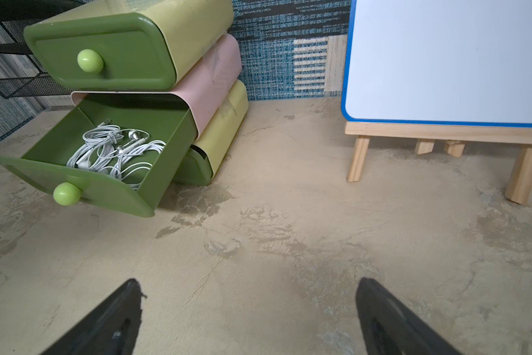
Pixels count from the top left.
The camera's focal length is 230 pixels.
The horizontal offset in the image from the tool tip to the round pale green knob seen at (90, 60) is 7.2 in left.
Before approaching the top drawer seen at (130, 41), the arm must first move 5.1 in left and 3.5 in up.
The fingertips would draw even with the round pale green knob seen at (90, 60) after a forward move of 8.4 in.
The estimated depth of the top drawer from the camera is 9.4 in.
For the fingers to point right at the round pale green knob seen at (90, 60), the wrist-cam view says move up.
